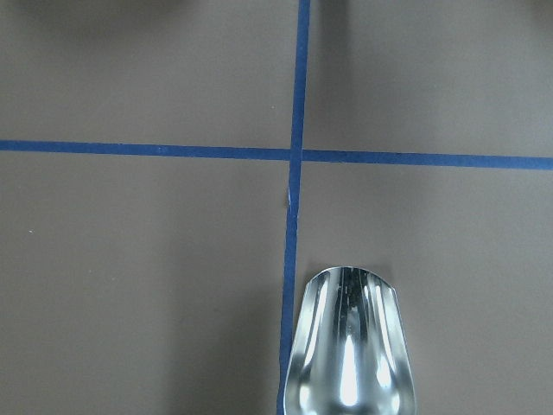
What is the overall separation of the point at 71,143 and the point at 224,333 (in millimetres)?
224

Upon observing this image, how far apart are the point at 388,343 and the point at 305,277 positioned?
84 mm

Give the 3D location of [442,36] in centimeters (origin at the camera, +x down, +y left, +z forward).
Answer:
(-14.5, -14.2, 34.2)

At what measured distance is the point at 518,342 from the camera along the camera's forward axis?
326 mm

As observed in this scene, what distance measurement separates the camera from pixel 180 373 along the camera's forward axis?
0.35 meters

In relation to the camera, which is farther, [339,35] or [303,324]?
[339,35]

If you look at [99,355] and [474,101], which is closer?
[474,101]

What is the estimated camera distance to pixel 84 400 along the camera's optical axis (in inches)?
14.14

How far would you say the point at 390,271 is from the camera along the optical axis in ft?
1.11

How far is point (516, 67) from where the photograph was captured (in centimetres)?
33.6

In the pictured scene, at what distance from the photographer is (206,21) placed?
363 millimetres

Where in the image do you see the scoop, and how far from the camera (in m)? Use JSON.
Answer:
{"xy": [350, 346], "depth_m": 0.314}

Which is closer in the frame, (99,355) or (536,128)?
(536,128)

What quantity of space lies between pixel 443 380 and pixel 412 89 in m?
0.25

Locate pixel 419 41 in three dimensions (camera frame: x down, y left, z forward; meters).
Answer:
(-0.142, -0.122, 0.344)

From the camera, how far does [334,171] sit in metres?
0.35

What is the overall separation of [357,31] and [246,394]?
1.084 feet

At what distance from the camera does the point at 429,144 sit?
340 millimetres
